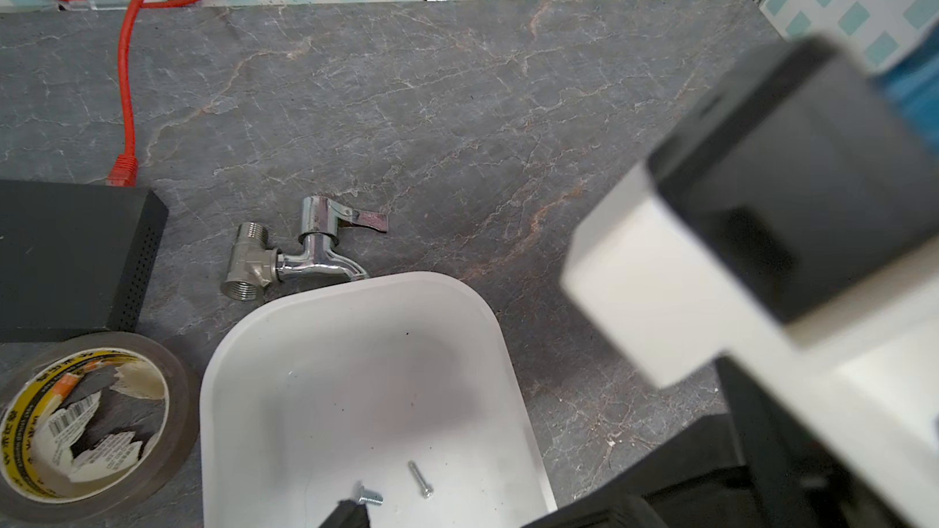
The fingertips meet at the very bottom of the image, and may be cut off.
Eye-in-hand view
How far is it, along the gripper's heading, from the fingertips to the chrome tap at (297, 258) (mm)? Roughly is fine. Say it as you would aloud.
two hundred two millimetres
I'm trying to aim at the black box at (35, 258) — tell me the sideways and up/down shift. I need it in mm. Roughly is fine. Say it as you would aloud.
left: two hundred eighty-two millimetres and up: four millimetres
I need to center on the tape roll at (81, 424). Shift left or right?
left
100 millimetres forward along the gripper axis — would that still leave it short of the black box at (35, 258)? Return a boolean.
true
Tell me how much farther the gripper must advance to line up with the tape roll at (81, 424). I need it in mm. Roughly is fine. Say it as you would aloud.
one hundred five millimetres
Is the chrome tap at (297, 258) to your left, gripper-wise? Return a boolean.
true
